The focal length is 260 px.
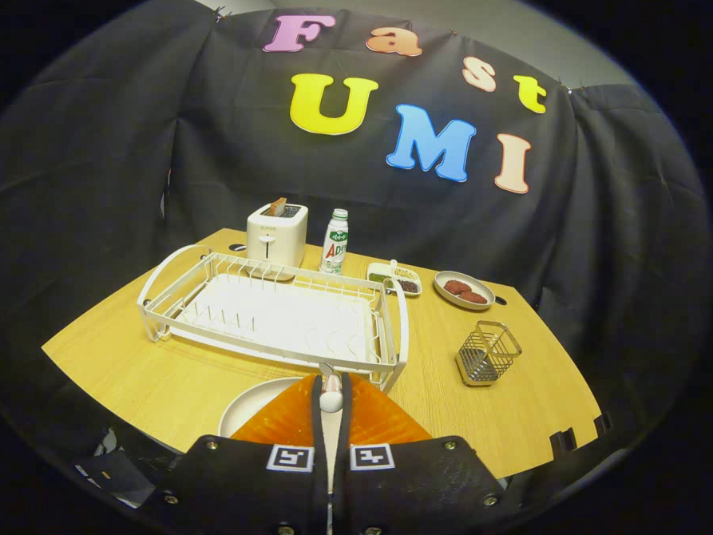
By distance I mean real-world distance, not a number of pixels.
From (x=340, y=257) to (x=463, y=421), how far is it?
1.630 feet

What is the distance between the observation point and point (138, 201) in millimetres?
672

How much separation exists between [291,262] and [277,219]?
0.385 ft

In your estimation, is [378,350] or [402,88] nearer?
[378,350]

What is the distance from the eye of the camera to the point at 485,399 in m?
0.351

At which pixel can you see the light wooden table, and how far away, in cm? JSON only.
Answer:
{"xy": [155, 380], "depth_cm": 26.4}

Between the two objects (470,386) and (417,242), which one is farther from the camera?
(417,242)

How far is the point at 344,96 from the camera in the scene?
0.783 m

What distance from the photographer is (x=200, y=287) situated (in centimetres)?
49.8

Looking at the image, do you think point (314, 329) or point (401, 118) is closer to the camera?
point (314, 329)

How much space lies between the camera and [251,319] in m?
0.454

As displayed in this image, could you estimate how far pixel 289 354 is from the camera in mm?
323

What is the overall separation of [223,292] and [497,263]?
107.0 cm

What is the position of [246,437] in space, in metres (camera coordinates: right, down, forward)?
(-0.039, 0.072, 0.070)

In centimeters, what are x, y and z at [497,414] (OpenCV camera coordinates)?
(23.8, 26.9, 31.4)

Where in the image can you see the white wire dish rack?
(278, 316)

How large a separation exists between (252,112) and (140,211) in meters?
0.598

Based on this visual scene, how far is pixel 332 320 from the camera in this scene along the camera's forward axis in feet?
1.647

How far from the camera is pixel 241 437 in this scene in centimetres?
7.0
